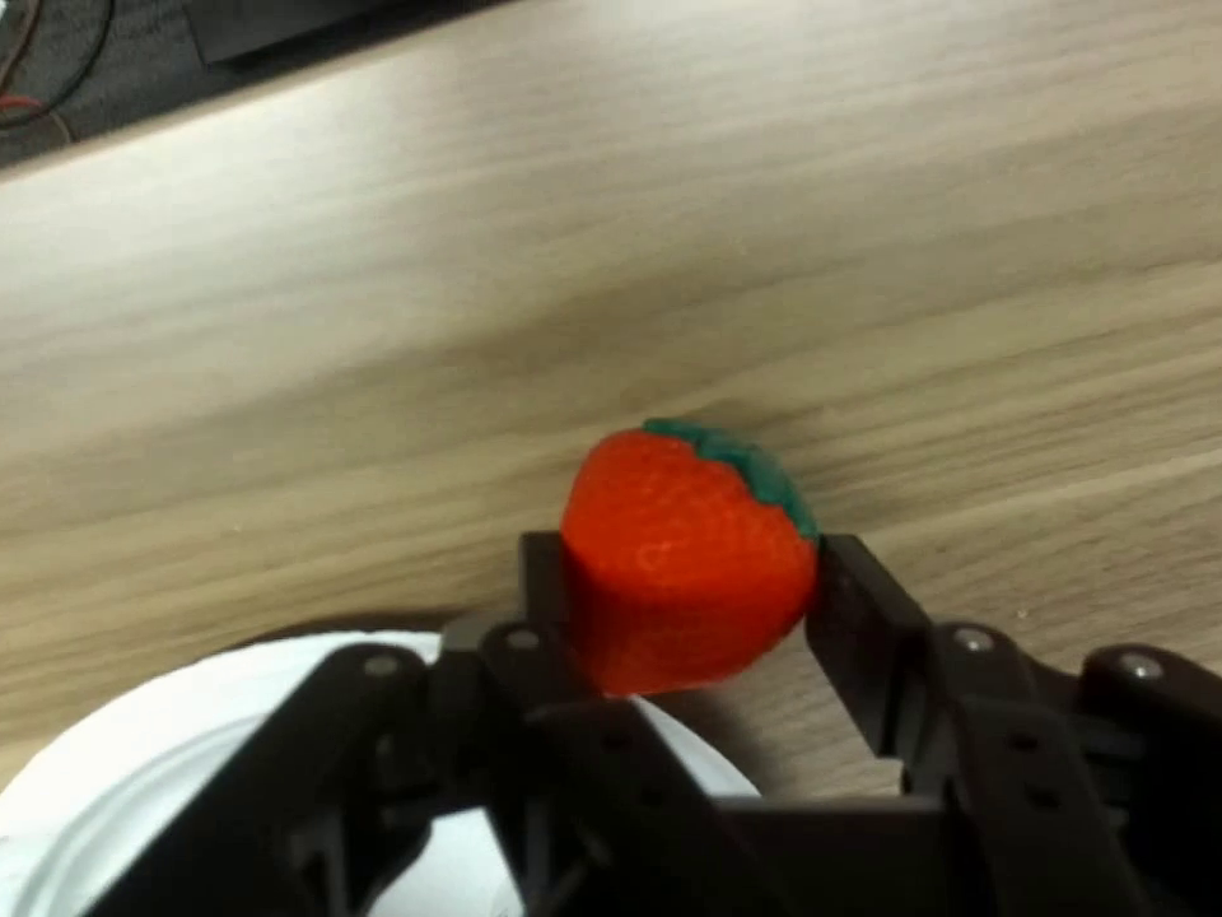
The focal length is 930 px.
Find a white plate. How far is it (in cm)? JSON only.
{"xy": [149, 726], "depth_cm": 20.0}
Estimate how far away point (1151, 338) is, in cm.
19.6
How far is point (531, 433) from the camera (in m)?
0.203
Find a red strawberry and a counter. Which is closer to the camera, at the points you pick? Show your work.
Red strawberry: pixel (681, 540), depth ≈ 14.9 cm
Counter: pixel (23, 408), depth ≈ 20.2 cm
Compare the depths: 14.9 < 20.2
Closer to the camera: red strawberry
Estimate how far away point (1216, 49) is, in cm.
18.1
